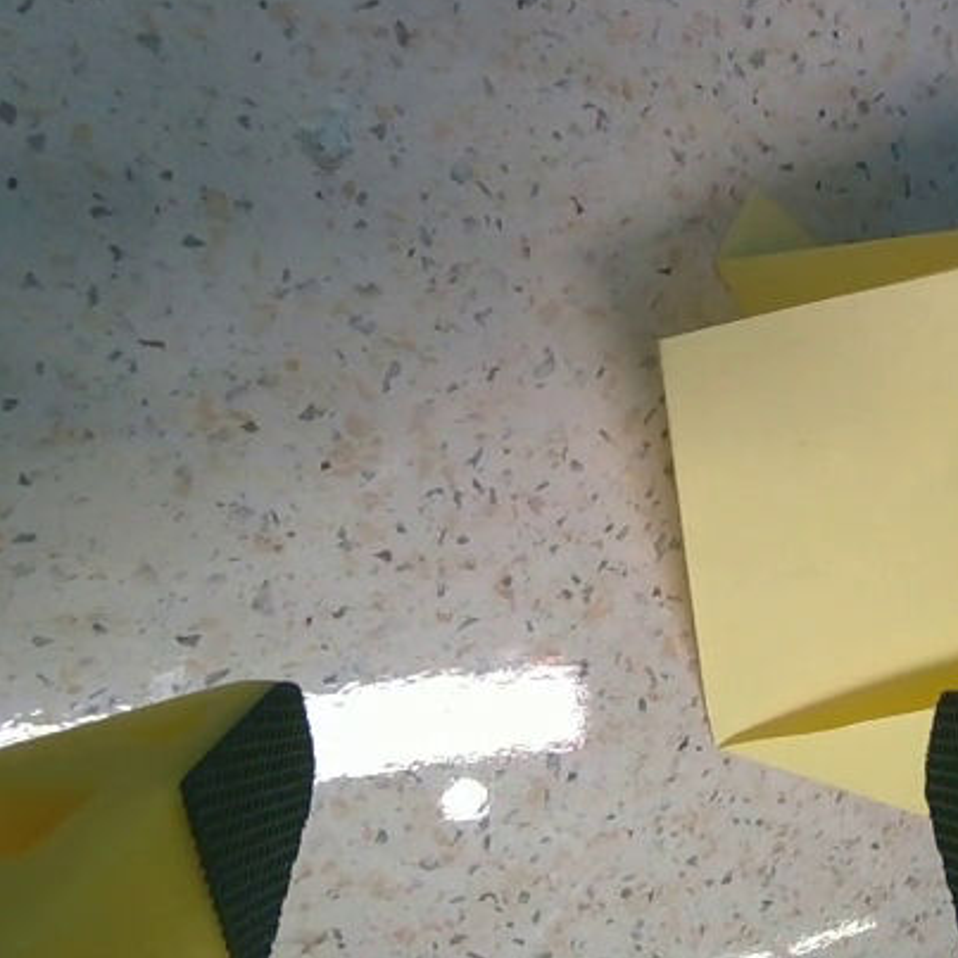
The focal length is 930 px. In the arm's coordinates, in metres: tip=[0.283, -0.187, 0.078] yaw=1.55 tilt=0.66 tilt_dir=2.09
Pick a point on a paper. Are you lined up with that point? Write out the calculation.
Paper: pixel (861, 426)
Where the gripper would land, going straight down: (389, 546)
Offset right in the picture ≈ 0.080 m
Offset up in the picture ≈ 0.016 m
Picture right, in the arm's axes = (cos(yaw), sin(yaw)) = (cos(1.55), sin(1.55)) = (0.021, 1.000)
Picture up, in the arm's axes = (-sin(yaw), cos(yaw)) = (-1.000, 0.021)
Move = offset right × picture right + offset up × picture up = 0.080 × (0.021, 1.000) + 0.016 × (-1.000, 0.021) = (-0.014, 0.080) m
Target = tip + move = (0.283, -0.187) + (-0.014, 0.080) = (0.269, -0.107) m
Distance to move = √((-0.014)² + 0.080²) = 0.081 m
Lined up (within 0.02 m)? 0.081 ≥ 0.02, so no
